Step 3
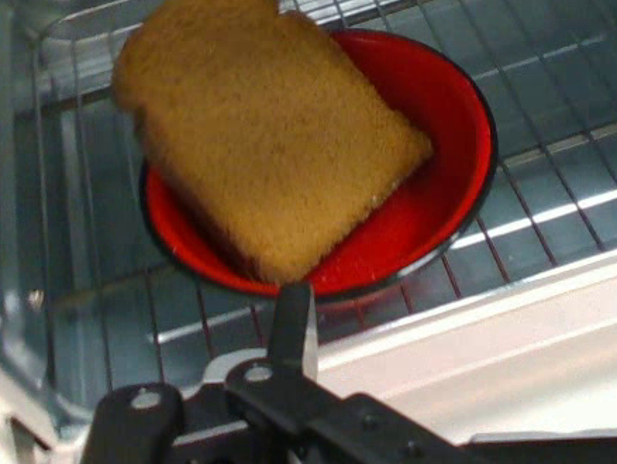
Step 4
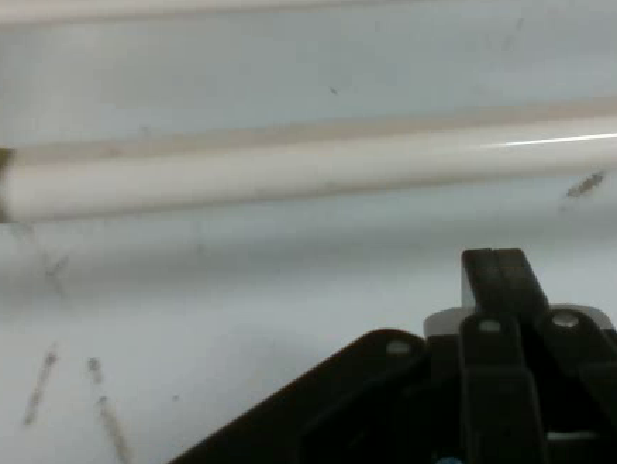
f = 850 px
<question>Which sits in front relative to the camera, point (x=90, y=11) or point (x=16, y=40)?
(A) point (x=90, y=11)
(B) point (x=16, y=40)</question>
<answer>(A) point (x=90, y=11)</answer>
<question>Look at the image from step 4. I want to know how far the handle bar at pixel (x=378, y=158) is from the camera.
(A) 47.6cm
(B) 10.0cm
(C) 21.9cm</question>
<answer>(C) 21.9cm</answer>
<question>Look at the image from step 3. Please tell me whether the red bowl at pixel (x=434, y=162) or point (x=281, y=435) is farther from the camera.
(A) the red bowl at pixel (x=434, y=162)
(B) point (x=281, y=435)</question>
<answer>(A) the red bowl at pixel (x=434, y=162)</answer>
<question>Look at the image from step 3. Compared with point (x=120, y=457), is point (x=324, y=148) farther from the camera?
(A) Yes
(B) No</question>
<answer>(A) Yes</answer>
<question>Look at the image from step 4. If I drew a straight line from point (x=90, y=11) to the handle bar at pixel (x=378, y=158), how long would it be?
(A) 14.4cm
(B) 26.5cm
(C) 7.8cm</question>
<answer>(C) 7.8cm</answer>
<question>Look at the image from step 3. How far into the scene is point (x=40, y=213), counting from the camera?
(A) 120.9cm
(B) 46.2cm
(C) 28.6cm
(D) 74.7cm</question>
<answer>(B) 46.2cm</answer>
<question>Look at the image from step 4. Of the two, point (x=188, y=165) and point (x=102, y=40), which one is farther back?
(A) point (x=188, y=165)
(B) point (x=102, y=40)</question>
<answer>(B) point (x=102, y=40)</answer>
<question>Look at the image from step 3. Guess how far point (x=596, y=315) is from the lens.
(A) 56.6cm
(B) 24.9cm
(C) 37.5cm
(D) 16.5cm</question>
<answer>(C) 37.5cm</answer>
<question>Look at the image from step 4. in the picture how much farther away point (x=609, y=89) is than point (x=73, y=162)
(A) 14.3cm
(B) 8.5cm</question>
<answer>(A) 14.3cm</answer>
